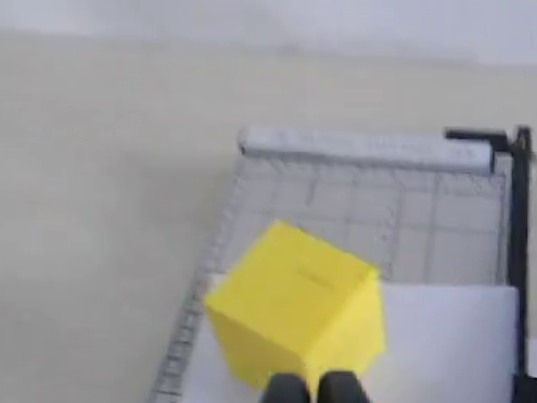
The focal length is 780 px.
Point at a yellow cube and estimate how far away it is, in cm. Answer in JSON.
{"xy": [296, 308], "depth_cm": 35.3}
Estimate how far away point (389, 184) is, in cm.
48.1
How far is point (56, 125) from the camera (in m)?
0.620
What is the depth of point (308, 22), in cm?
61.9
